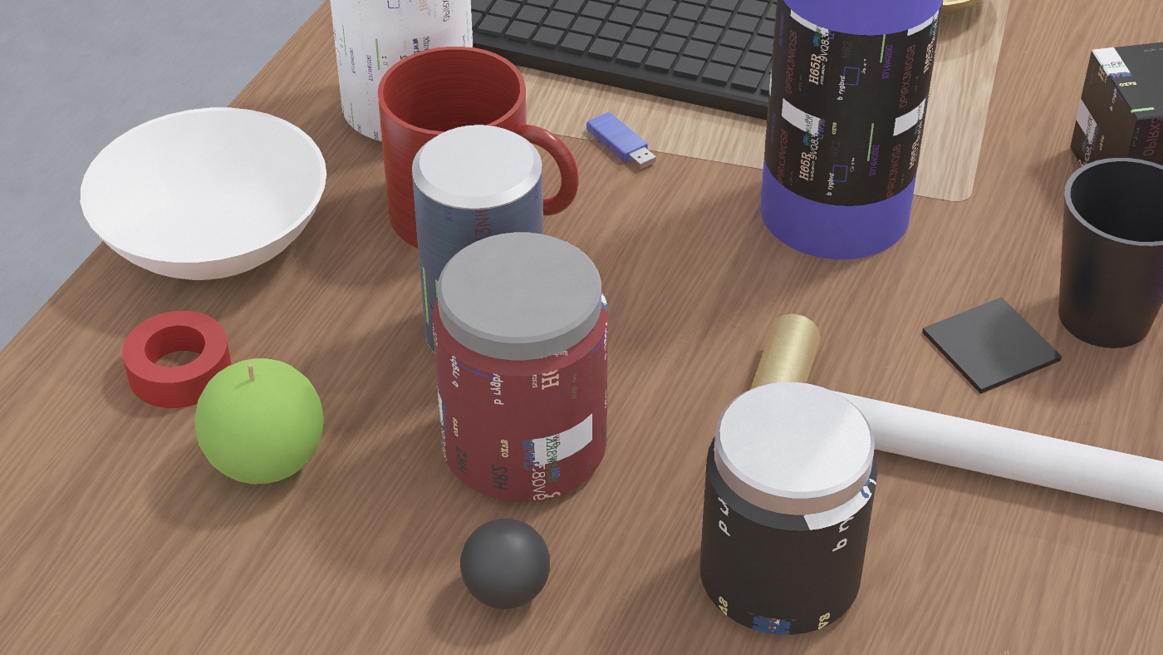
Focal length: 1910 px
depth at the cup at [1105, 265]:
39 inches
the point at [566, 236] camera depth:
44 inches
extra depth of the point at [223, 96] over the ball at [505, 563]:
64 inches
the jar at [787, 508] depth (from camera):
33 inches
